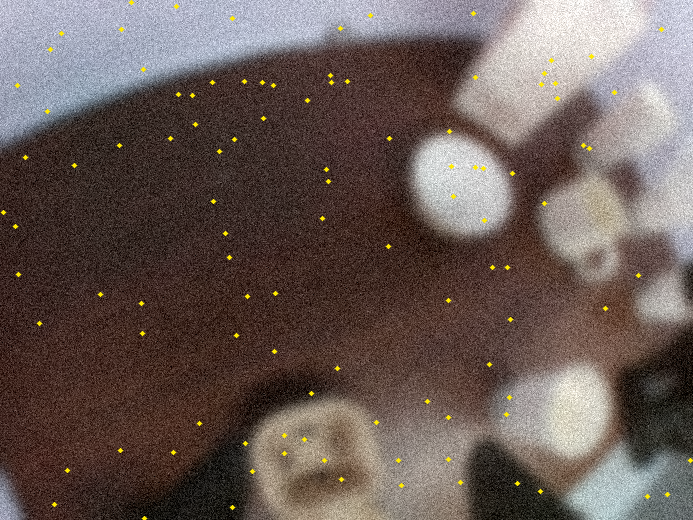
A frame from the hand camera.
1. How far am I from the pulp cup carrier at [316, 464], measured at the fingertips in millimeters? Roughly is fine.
roughly 253 millimetres
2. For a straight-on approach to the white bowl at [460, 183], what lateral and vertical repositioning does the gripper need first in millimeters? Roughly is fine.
right: 118 millimetres / up: 11 millimetres
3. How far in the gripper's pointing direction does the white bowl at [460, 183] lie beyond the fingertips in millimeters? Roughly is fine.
roughly 351 millimetres
